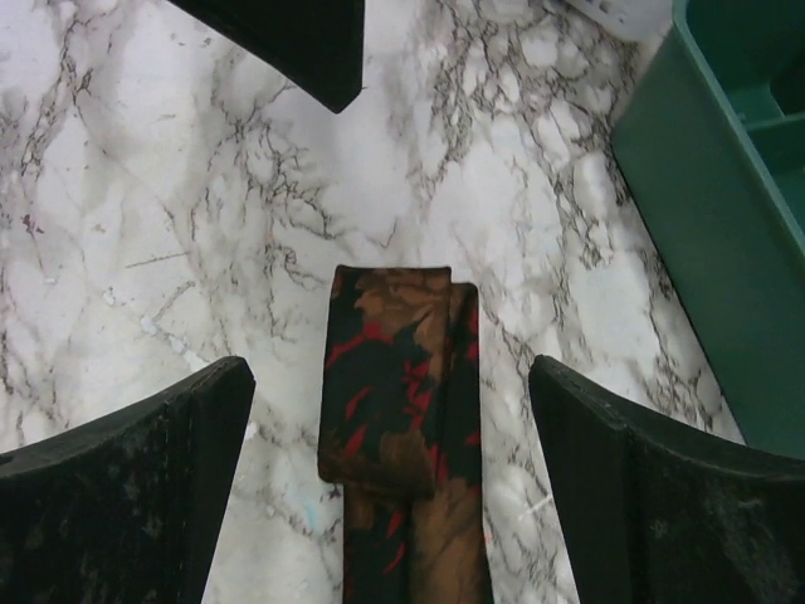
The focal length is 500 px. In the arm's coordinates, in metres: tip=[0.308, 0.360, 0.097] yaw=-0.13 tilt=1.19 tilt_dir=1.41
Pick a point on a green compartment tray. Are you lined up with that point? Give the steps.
Green compartment tray: pixel (708, 137)
Going straight down, the gripper lands at: (384, 388)
Error right in the picture ≈ 0.125 m
Error up in the picture ≈ 0.091 m
Picture right, in the arm's axes = (cos(yaw), sin(yaw)) = (cos(-0.13), sin(-0.13)) = (0.992, -0.130)
Picture up, in the arm's axes = (-sin(yaw), cos(yaw)) = (0.130, 0.992)
Move = error right * picture right + error up * picture up = 0.125 * (0.992, -0.130) + 0.091 * (0.130, 0.992) = (0.136, 0.074) m
Goal = tip + move = (0.308, 0.360) + (0.136, 0.074) = (0.444, 0.434) m
Length of the move = sqrt(0.136^2 + 0.074^2) = 0.155 m
Lined up (within 0.02 m)? 0.155 >= 0.02, so no
